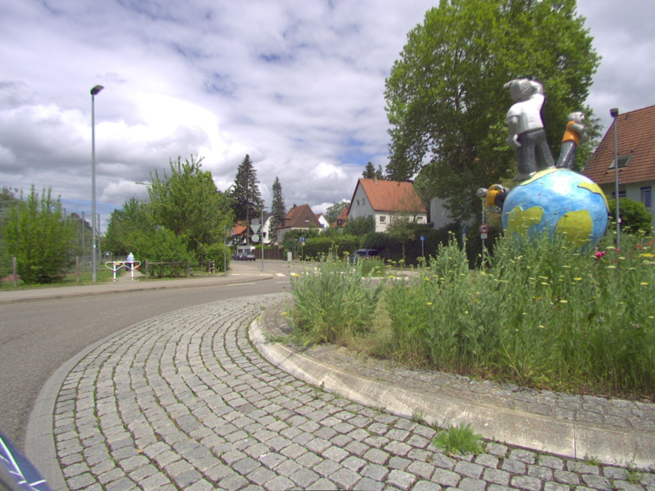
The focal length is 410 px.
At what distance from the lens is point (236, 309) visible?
1008 cm

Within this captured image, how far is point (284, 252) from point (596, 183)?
6193cm

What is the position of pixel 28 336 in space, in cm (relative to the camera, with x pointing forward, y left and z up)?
(743, 543, -160)

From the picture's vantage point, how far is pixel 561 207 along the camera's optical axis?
283 inches

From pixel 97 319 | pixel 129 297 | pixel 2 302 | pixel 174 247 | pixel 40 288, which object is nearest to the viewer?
pixel 97 319

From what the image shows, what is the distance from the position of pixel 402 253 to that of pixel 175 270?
79.5 ft

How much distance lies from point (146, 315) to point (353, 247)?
129 ft

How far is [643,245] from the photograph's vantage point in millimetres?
5210

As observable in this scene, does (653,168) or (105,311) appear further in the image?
(653,168)

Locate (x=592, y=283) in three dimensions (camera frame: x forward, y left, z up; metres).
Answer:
(4.24, -2.76, -0.38)

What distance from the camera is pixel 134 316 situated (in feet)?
31.2

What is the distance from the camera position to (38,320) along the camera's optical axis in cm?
913

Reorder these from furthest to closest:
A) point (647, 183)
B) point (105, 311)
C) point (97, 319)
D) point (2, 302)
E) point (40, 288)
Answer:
1. point (647, 183)
2. point (40, 288)
3. point (2, 302)
4. point (105, 311)
5. point (97, 319)

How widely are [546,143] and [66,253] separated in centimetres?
1961

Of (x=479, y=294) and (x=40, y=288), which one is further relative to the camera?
(x=40, y=288)

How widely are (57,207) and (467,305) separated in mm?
17668

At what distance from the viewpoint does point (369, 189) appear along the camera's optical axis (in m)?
60.3

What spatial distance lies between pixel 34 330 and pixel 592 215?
10.6 m

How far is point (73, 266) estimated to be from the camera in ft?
61.9

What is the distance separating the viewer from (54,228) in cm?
1593

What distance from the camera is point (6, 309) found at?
36.8 ft

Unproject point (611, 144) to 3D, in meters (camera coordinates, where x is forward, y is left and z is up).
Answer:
(30.53, -21.31, 7.34)
